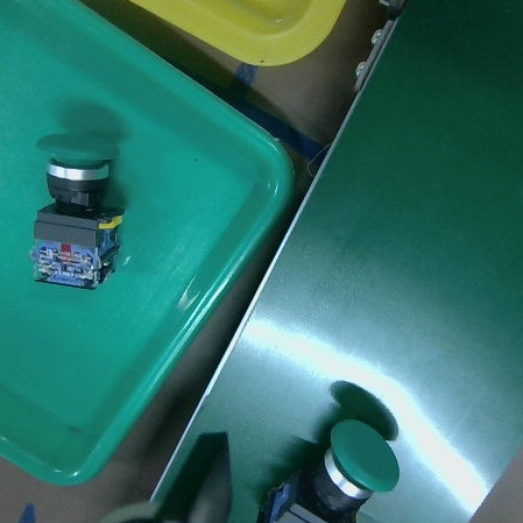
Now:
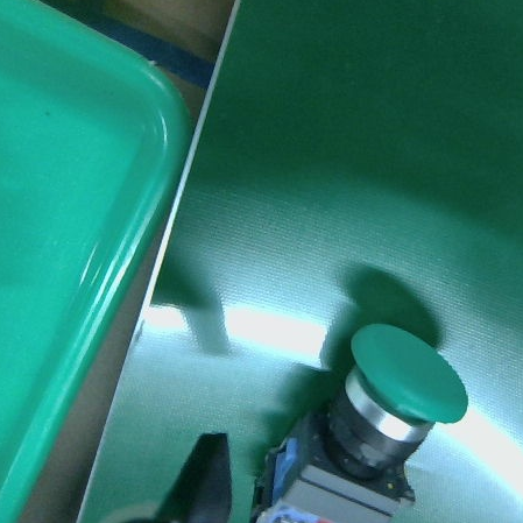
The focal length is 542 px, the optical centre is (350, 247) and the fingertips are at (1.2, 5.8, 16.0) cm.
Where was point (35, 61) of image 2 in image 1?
[195, 125]
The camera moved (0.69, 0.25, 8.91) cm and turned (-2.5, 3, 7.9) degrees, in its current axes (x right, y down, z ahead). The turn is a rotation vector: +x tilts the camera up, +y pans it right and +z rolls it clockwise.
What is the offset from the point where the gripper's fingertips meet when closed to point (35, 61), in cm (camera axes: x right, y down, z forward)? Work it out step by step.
Same point in image 1: (195, 125)
Lens distortion: small
With the camera's turn undone = (195, 125) rotated by (2.5, -3, -7.9) degrees = (145, 123)
Shift in x = 145 - 35 = 110 px
Pixels from centre = 145 - 350 = -205 px
Depth = (focal length * move right - pixels from centre * move ahead) / shift = (542 * 0.69 - (-205) * 8.91) / 110 = (373.98 - (-1826.55)) / 110 = 2200.53 / 110 = 20.0 cm
Right of the camera = (x - centre x) * depth / focal length = (35 - 350) * 20.0 / 542 = -11.6 cm
Down from the camera = (y - centre y) * depth / focal length = (61 - 247) * 20.0 / 542 = -6.9 cm
From the fingertips = (right, down, depth) - fingertips = (-11.6, -6.9, 20.0) - (1.2, 5.8, 16.0) = (-12.8, -12.7, 4.0) cm
Between the fingers? no
